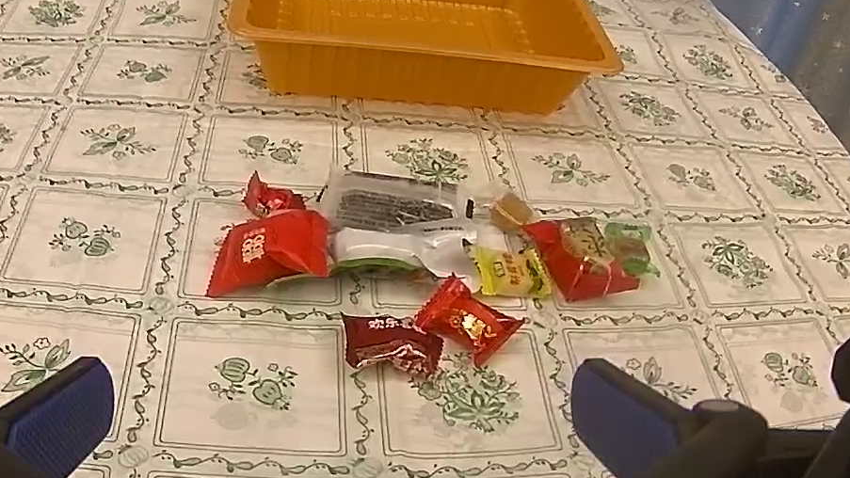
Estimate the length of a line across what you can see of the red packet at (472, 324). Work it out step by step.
Real span ≈ 4.3 cm
Opposite edges: (431, 297), (501, 344)
Span in pixels = √((501 - 431)² + (344 - 297)²) = 84 px
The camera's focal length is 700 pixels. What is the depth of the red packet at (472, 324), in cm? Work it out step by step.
Depth = focal length · real span / span in pixels = 700 · 4.3 / 84 = 35.8 cm
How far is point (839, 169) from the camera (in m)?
0.50
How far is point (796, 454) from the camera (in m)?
0.08
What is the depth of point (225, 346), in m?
0.33
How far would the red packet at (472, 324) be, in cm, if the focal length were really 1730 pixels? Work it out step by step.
Depth = focal length · real span / span in pixels = 1730 · 4.3 / 84 = 88.6 cm
